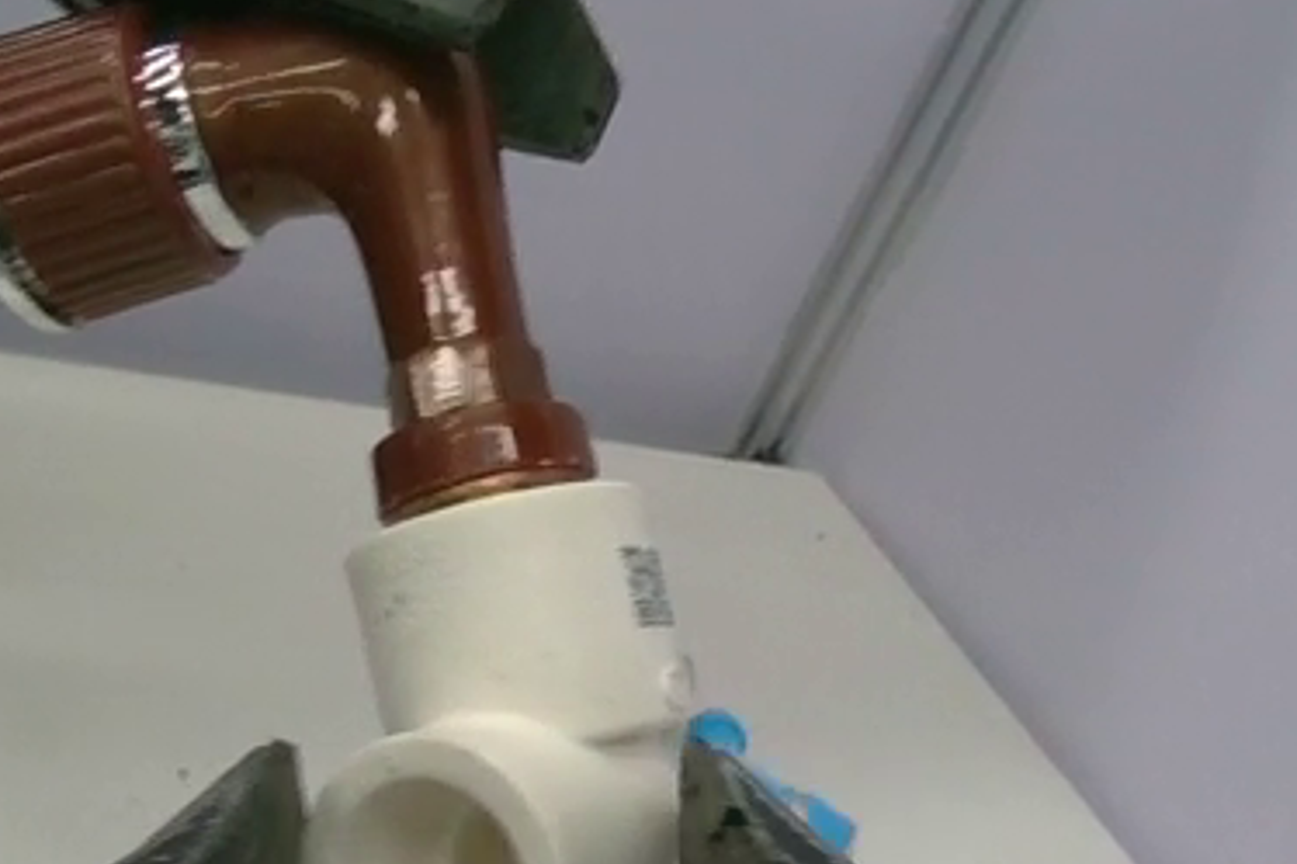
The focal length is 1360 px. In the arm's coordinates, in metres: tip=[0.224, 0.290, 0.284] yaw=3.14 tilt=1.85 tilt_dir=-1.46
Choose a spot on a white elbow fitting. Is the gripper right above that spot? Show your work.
White elbow fitting: pixel (497, 848)
Going straight down, the gripper lands at: (496, 785)
Error right in the picture ≈ 0.001 m
Error up in the picture ≈ -0.007 m
Picture right, in the arm's axes = (cos(yaw), sin(yaw)) = (cos(3.14), sin(3.14)) = (-1.000, 0.002)
Picture up, in the arm's axes = (-sin(yaw), cos(yaw)) = (-0.002, -1.000)
Move = error right * picture right + error up * picture up = 0.001 * (-1.000, 0.002) + (-0.007) * (-0.002, -1.000) = (-0.001, 0.007) m
New position = tip + move = (0.224, 0.290) + (-0.001, 0.007) = (0.223, 0.297) m
Length of the move = sqrt((-0.001)^2 + 0.007^2) = 0.007 m
Lined up (within 0.02 m)? 0.007 < 0.02, so yes
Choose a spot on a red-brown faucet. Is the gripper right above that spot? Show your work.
Red-brown faucet: pixel (109, 157)
Going straight down, the gripper lands at: (496, 785)
Error right in the picture ≈ -0.064 m
Error up in the picture ≈ 0.058 m
Picture right, in the arm's axes = (cos(yaw), sin(yaw)) = (cos(3.14), sin(3.14)) = (-1.000, 0.002)
Picture up, in the arm's axes = (-sin(yaw), cos(yaw)) = (-0.002, -1.000)
Move = error right * picture right + error up * picture up = -0.064 * (-1.000, 0.002) + 0.058 * (-0.002, -1.000) = (0.064, -0.058) m
New position = tip + move = (0.224, 0.290) + (0.064, -0.058) = (0.288, 0.232) m
Length of the move = sqrt(0.064^2 + (-0.058)^2) = 0.086 m
Lined up (within 0.02 m)? 0.086 >= 0.02, so no
